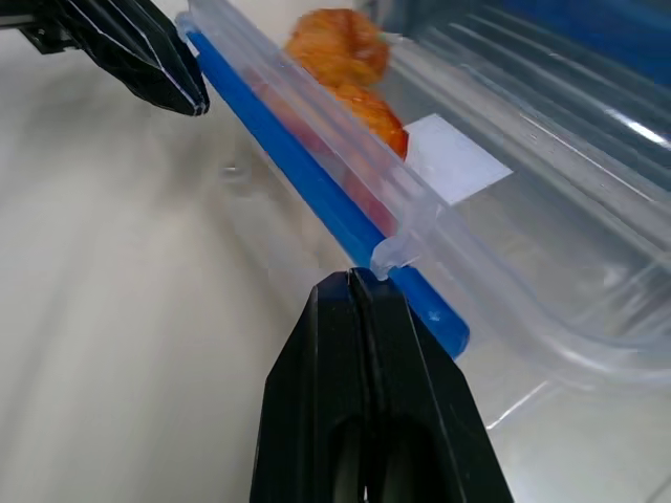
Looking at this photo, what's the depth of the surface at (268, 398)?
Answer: 0.062 meters.
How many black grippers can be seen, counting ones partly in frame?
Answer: Two
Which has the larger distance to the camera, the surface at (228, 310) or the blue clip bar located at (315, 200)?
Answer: The surface at (228, 310).
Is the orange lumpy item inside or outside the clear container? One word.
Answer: Inside
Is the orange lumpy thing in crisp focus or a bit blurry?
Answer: A bit blurry
